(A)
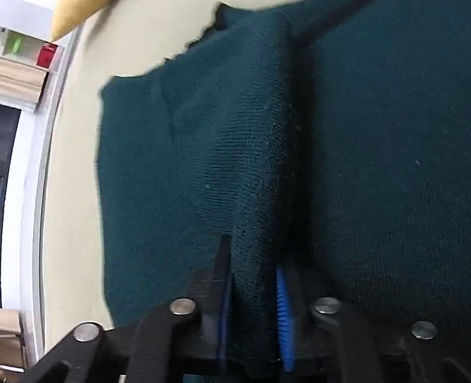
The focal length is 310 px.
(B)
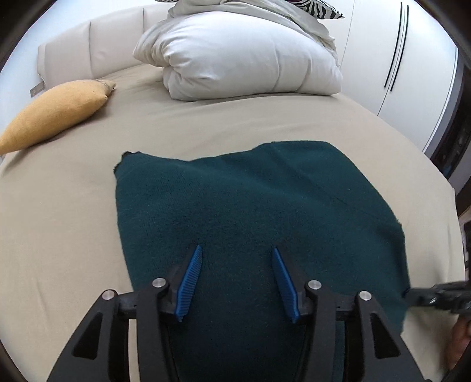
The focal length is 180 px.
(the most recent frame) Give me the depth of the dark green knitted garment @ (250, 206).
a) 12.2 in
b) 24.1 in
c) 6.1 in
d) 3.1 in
c)

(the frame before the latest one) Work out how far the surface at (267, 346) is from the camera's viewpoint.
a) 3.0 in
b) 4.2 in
b)

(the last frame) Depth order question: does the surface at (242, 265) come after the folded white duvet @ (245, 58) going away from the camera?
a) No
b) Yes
a)

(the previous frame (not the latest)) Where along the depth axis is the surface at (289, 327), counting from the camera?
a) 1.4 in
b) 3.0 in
b)

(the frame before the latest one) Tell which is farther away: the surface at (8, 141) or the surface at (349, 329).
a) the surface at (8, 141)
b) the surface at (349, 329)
a)

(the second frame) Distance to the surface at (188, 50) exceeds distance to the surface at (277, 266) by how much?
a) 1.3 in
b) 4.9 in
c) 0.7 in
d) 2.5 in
b)

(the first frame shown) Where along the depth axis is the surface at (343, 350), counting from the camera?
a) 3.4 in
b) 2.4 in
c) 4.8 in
b)

